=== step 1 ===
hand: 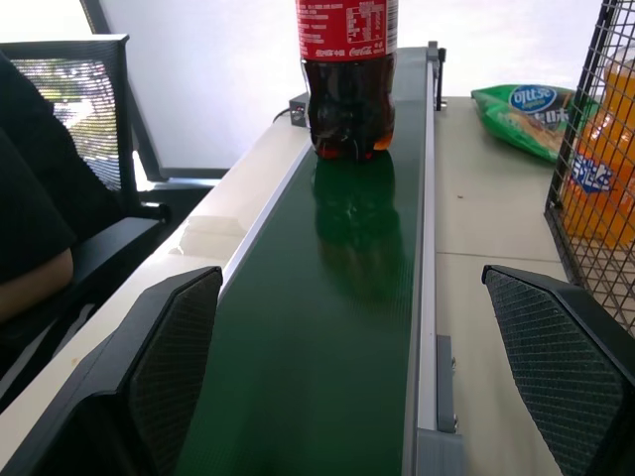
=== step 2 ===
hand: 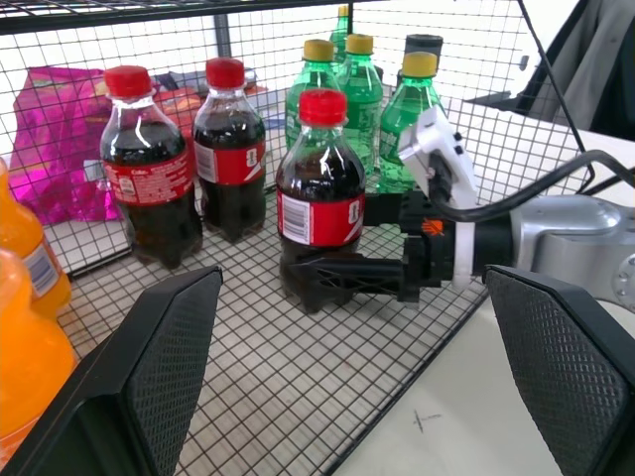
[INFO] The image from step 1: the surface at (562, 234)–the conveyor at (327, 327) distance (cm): 23.1
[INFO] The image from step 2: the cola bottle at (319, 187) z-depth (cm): 24.3
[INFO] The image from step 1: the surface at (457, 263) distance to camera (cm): 27.8
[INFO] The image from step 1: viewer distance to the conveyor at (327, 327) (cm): 14.4
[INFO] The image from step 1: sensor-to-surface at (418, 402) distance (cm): 11.8
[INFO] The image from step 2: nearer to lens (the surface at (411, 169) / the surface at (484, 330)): surface at (411, 169)
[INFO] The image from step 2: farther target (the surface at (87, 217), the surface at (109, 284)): surface at (87, 217)
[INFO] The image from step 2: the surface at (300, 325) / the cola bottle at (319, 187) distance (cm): 10.6
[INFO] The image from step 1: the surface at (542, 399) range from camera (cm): 7.7
